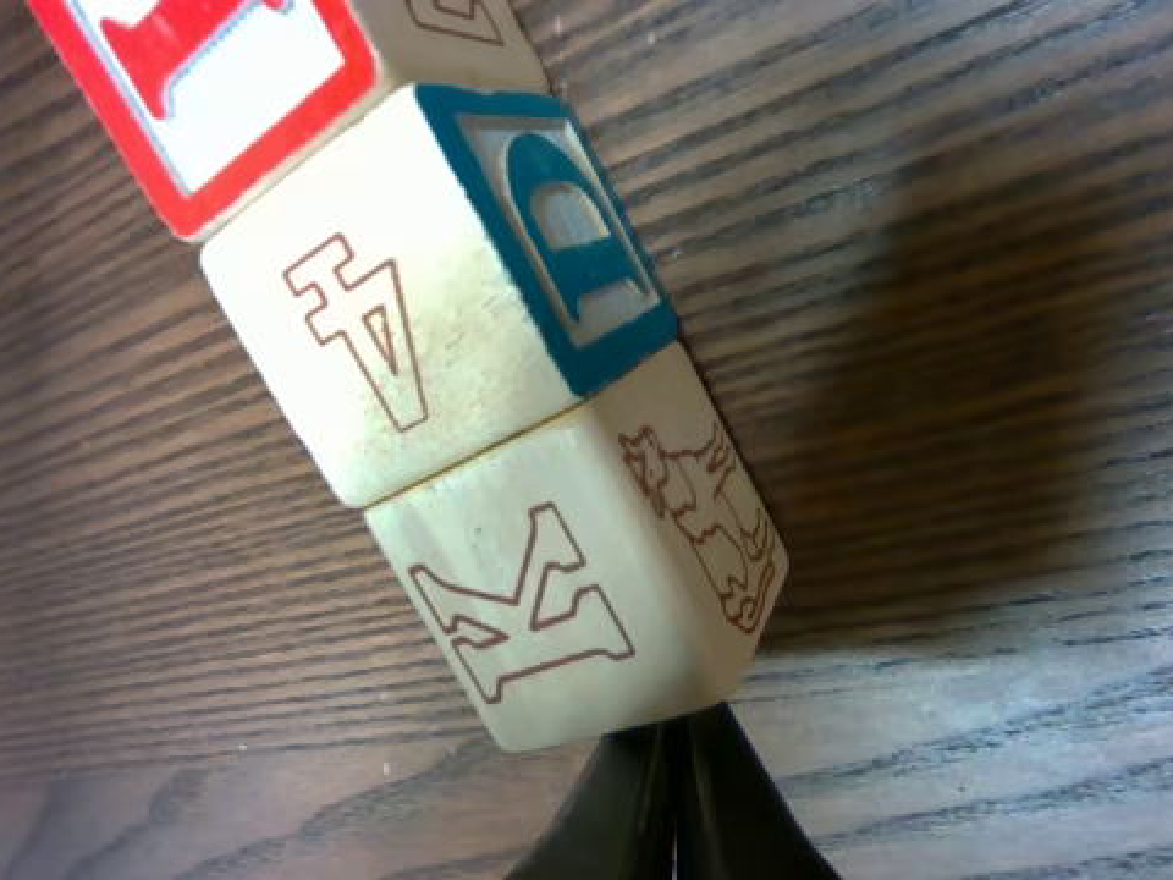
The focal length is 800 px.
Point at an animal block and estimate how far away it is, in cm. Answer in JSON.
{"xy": [587, 553], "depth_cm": 7.2}
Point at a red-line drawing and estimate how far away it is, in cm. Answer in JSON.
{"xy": [526, 631], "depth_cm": 7.7}
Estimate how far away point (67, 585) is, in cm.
15.2
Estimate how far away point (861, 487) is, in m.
0.095
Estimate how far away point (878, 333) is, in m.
0.088
